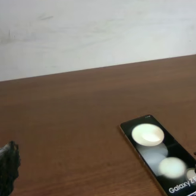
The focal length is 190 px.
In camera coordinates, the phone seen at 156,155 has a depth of 299 mm.
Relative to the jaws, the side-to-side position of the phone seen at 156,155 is 69 mm to the right.
